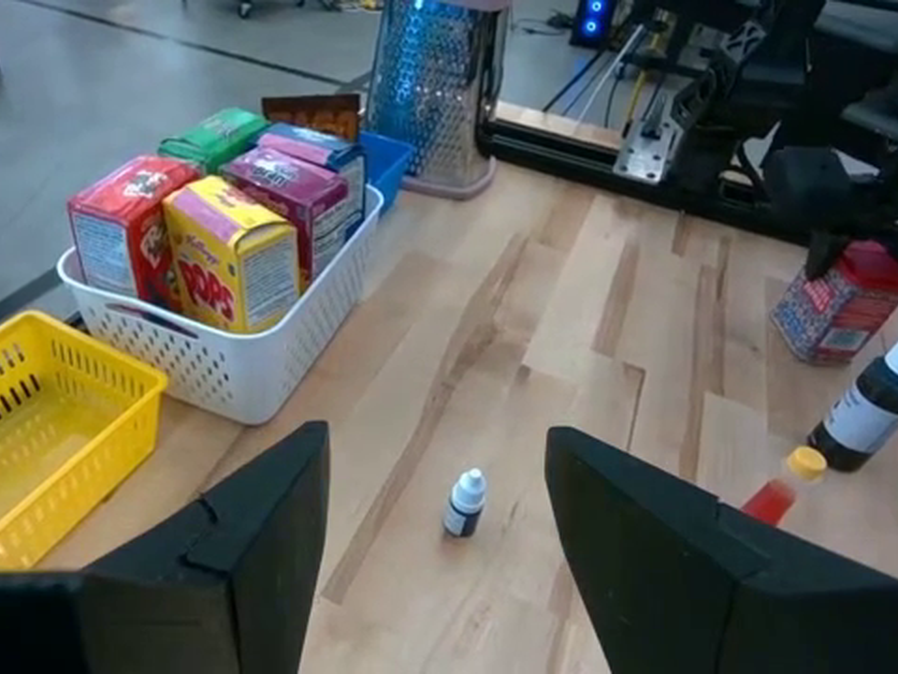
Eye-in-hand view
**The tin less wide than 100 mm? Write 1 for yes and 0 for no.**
1

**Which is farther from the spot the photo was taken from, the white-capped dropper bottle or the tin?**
tin

